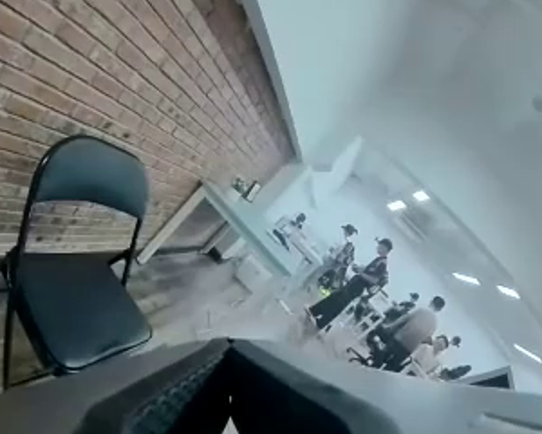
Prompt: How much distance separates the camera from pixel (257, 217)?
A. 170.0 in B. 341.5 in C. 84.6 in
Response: C

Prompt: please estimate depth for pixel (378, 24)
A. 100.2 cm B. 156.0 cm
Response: B

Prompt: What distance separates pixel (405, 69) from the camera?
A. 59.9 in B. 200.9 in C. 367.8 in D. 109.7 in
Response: D

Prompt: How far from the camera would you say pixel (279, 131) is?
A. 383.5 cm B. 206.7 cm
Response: B

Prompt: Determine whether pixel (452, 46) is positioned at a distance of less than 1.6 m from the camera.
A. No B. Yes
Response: A

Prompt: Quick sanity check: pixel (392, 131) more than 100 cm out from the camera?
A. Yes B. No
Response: A

